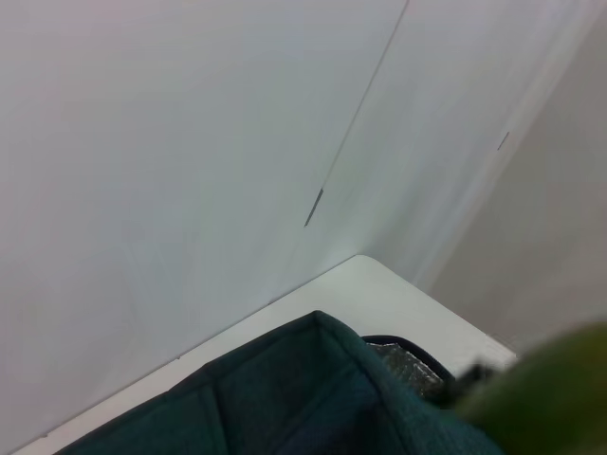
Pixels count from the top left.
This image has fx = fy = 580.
> Would you say pixel 478,140 is behind pixel 226,211, depth-wise, from the camera's view?
Yes
> Depth to pixel 505,239, please.
Roughly 1590 millimetres
> Pixel 348,315 closer than pixel 450,41?
No
> Which of pixel 570,172 and pixel 232,287 is the camera farther from?
Pixel 570,172
